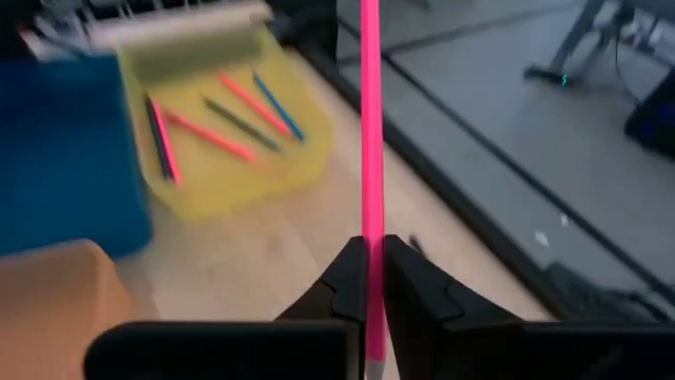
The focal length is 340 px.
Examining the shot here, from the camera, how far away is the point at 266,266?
0.323 meters

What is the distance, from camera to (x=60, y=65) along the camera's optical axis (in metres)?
0.393

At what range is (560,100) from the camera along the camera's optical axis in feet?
6.866

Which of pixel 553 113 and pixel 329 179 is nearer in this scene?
pixel 329 179

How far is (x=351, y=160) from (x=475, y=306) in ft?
1.184

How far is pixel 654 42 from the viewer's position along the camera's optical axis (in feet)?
6.893

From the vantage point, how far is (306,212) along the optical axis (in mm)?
365

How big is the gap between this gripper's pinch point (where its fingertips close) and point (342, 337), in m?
0.076

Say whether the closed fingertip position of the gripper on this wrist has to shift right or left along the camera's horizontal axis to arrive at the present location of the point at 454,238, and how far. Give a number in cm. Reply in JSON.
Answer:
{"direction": "right", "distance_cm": 11.1}

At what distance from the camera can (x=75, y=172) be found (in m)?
0.368

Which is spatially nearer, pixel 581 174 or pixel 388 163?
pixel 388 163

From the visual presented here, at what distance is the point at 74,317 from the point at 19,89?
0.292 m

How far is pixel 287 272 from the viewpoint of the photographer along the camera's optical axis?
12.63 inches

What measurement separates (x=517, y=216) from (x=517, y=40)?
172.4cm

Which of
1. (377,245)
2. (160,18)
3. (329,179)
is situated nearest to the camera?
(377,245)

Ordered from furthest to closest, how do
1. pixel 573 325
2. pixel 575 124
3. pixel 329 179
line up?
1. pixel 575 124
2. pixel 329 179
3. pixel 573 325

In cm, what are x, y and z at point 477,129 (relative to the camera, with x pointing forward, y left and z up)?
(184.4, -75.1, 33.8)

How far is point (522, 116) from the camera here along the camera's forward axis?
6.427 ft

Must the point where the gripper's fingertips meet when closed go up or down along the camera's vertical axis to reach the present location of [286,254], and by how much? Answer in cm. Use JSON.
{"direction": "down", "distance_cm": 4.3}

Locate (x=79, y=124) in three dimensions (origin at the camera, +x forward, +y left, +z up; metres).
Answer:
(0.415, 0.318, 0.083)

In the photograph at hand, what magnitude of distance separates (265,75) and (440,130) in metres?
1.459

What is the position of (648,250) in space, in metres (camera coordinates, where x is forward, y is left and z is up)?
(1.430, -1.311, -0.250)

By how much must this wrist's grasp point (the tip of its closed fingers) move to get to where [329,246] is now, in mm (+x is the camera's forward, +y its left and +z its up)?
(232, 20, -36)

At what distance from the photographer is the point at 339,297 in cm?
6.6

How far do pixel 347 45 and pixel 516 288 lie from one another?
2207 millimetres

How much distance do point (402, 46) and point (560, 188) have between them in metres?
1.361

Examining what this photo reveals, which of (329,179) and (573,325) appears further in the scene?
(329,179)
